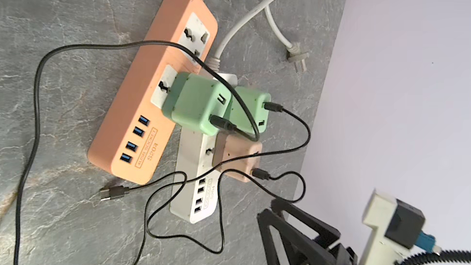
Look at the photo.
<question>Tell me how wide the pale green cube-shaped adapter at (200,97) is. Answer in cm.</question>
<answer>Approx. 5.1 centimeters</answer>
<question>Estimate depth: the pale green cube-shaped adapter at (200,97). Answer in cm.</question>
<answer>Approx. 26.7 centimeters</answer>
